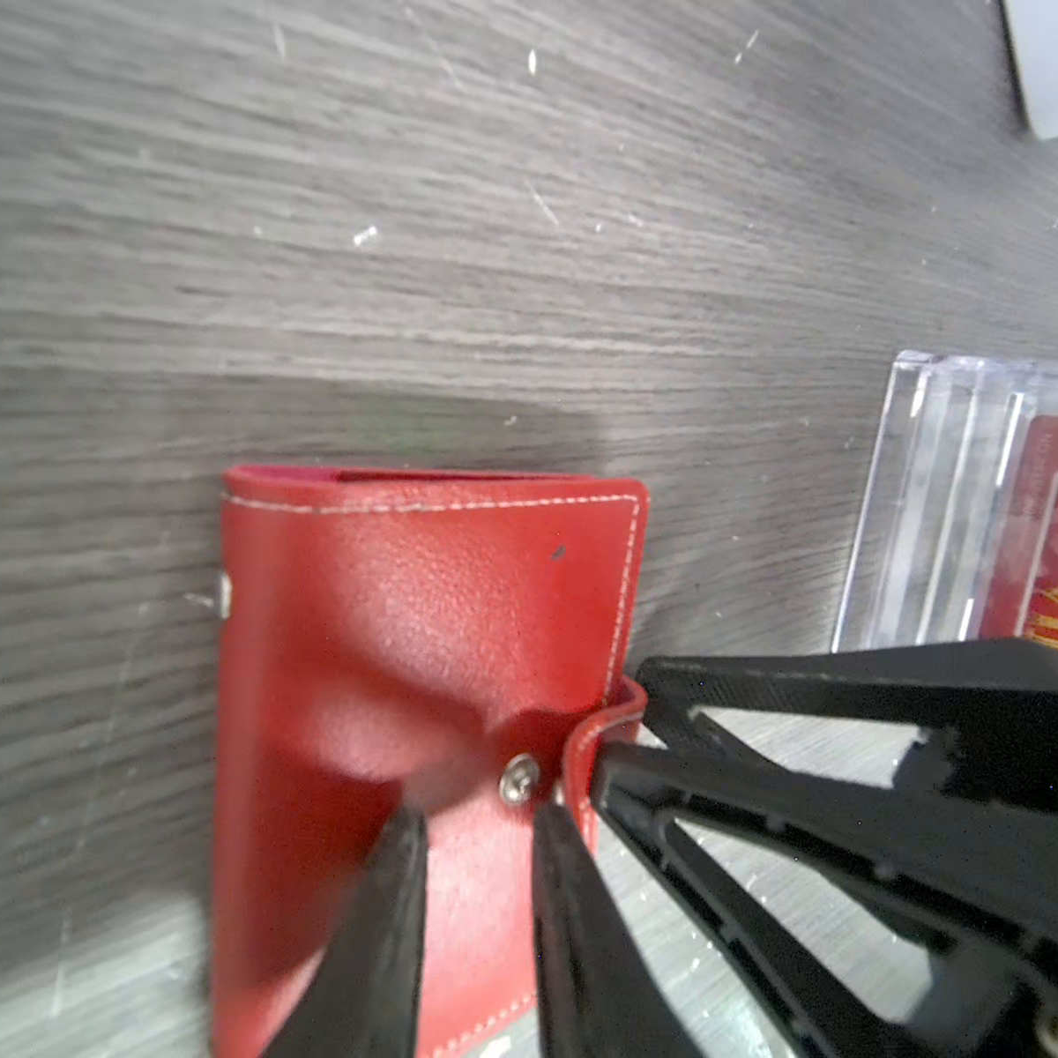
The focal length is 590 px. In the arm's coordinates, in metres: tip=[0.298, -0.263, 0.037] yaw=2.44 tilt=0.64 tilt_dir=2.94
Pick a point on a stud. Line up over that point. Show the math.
Stud: at (518, 780)
Going straight down, the gripper lands at: (453, 843)
Gap right in the image ≈ 0.013 m
Gap up in the image ≈ 0.006 m
Image right, in the arm's axes = (cos(yaw), sin(yaw)) = (cos(2.44), sin(2.44)) = (-0.764, 0.645)
Image up, in the arm's axes = (-sin(yaw), cos(yaw)) = (-0.645, -0.764)
Move = gap right * image right + gap up * image up = 0.013 * (-0.764, 0.645) + 0.006 * (-0.645, -0.764) = (-0.014, 0.004) m
New position = tip + move = (0.298, -0.263) + (-0.014, 0.004) = (0.284, -0.259) m
Distance to move = sqrt((-0.014)^2 + 0.004^2) = 0.015 m
Lined up before moving (within 0.02 m)? 0.015 < 0.02, so yes
